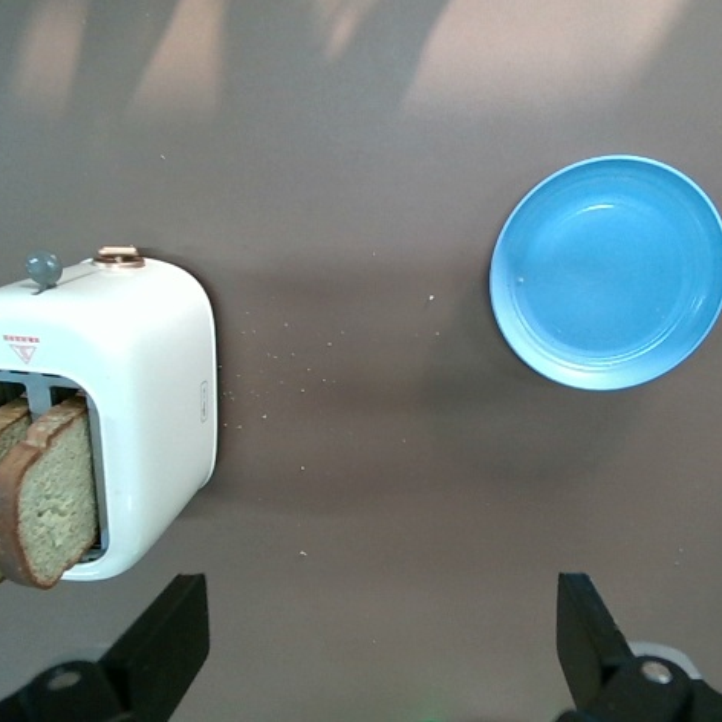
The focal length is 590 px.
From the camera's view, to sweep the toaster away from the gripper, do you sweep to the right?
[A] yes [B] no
B
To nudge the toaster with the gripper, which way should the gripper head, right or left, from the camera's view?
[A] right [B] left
B
